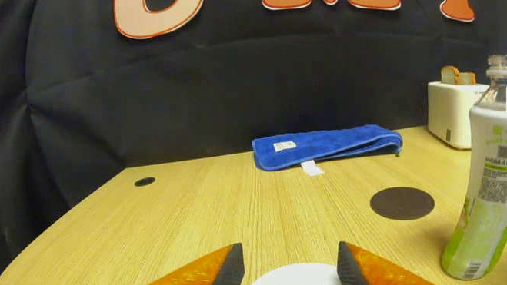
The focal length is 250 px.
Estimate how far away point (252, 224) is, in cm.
33.7
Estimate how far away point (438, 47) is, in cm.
52.1
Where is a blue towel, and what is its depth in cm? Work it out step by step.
Pixel: (329, 144)
Opposite edges: (253, 155), (401, 136)
Apparent span = √((401 - 253)² + (155 - 136)²) = 149 px
Real span ≈ 35.5 cm
Depth = focal length × real span / apparent span = 250 × 35.5 / 149 = 59.6 cm
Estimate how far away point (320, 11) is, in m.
0.518
